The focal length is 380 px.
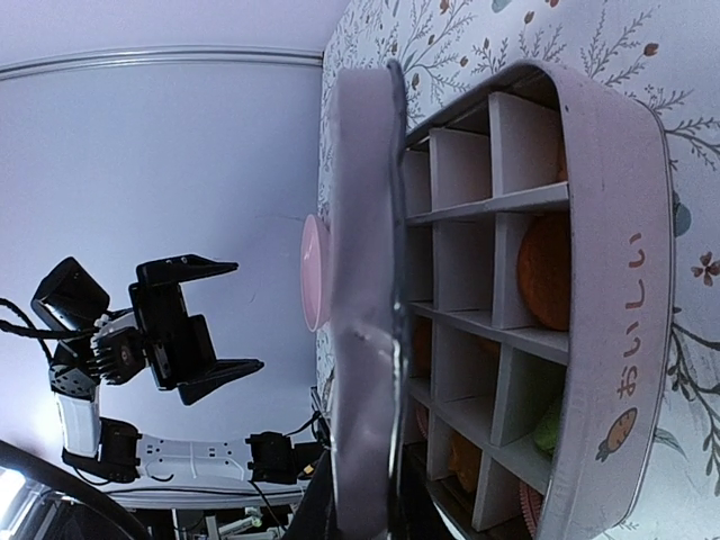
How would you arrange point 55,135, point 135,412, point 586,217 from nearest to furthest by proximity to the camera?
1. point 586,217
2. point 55,135
3. point 135,412

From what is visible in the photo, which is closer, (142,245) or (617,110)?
(617,110)

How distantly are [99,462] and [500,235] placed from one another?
0.640 m

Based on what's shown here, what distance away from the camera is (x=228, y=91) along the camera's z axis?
72.0 cm

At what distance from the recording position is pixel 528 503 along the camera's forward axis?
0.352 ft

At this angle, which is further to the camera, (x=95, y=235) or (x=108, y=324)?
(x=95, y=235)

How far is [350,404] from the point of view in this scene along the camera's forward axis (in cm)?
6.2

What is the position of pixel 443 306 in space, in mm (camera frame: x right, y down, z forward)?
(38, 18, 173)

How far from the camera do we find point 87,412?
0.384 m

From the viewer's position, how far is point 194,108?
70.3 cm

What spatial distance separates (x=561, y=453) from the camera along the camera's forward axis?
0.289 ft

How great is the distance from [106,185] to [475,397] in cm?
79.7

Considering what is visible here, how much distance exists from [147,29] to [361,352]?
79.6 centimetres

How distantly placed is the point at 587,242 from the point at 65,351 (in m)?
0.452

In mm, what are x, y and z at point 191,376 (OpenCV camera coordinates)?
(-154, 99, 316)

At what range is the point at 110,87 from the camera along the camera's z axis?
638mm

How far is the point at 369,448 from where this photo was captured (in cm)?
6.2

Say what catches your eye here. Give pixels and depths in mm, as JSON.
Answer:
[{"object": "pink divided box", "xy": [612, 338], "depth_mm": 92}]
